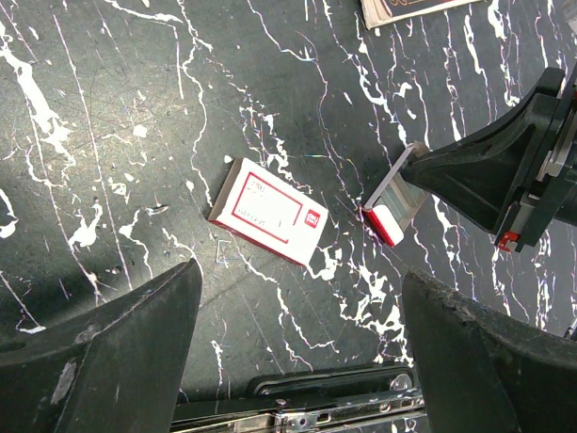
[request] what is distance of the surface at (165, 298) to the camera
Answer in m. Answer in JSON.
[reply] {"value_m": 0.115}
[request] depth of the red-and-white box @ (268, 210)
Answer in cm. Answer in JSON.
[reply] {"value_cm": 23.5}
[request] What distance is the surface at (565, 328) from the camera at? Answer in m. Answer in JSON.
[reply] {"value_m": 0.525}
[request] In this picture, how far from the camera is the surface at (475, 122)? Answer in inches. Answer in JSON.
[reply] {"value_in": 14.7}
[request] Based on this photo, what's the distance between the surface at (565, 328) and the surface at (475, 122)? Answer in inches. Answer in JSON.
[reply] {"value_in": 13.5}
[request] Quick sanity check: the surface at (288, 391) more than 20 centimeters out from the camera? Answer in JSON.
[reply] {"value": true}
